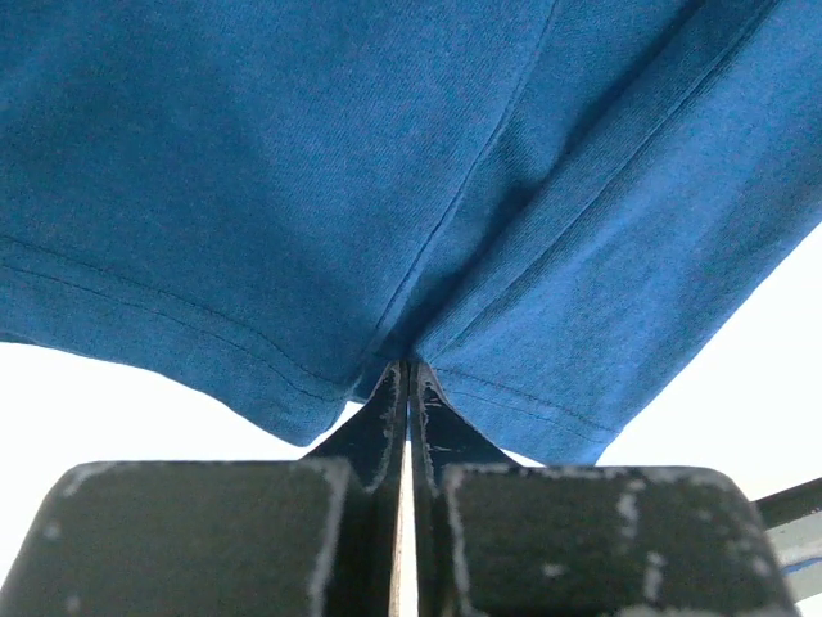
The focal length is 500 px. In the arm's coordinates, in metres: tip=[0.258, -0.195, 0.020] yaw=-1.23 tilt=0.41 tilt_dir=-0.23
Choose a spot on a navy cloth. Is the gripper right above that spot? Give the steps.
Navy cloth: at (266, 199)
Where the gripper would land: (403, 357)
Offset right in the image ≈ -0.033 m
Offset up in the image ≈ 0.051 m
Image right, in the arm's axes = (cos(yaw), sin(yaw)) = (cos(-1.23), sin(-1.23)) = (0.334, -0.942)
Image up, in the arm's axes = (-sin(yaw), cos(yaw)) = (0.942, 0.334)
Move = offset right · image right + offset up · image up = -0.033 · (0.334, -0.942) + 0.051 · (0.942, 0.334) = (0.037, 0.048) m
Target = tip + move = (0.258, -0.195) + (0.037, 0.048) = (0.295, -0.147) m
Distance to move = √(0.037² + 0.048²) = 0.061 m
Lined up (within 0.02 m)? 0.061 ≥ 0.02, so no
